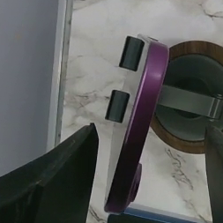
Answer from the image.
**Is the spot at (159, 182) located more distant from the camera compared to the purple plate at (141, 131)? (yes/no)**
yes

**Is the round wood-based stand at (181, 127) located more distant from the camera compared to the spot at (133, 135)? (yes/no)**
yes

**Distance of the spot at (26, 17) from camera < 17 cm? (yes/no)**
no

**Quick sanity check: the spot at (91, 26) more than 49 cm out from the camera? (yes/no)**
no

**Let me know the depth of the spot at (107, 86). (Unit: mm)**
Looks like 327 mm.

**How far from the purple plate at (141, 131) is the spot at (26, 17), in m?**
About 0.275 m.

